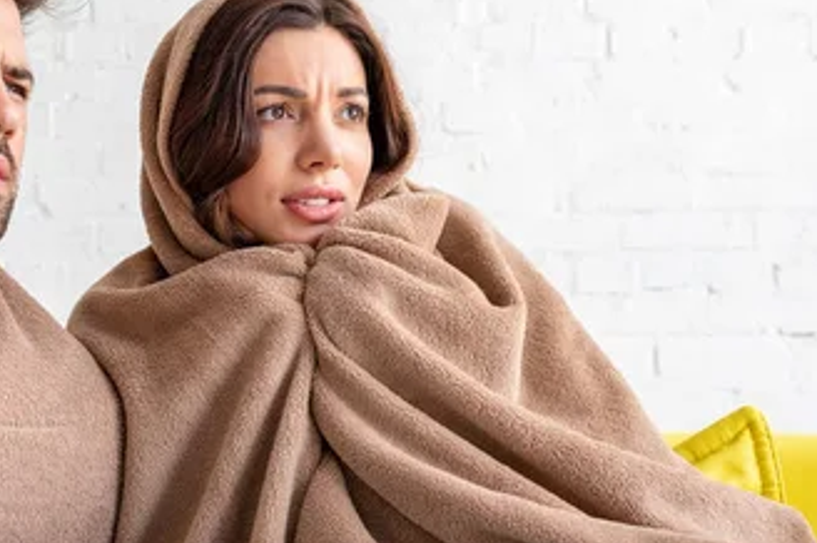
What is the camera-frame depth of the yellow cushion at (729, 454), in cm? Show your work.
Edge pixels: (673, 446), (784, 488)
True size across the line of sight ≈ 14.1 cm
Size in pixels = √((784 − 673)² + (488 − 446)²) = 119 px
Focal length ≈ 1730 px
Distance from the camera = focal length × true size / size in pixels = 1730 × 14.1 / 119 = 205.0 cm
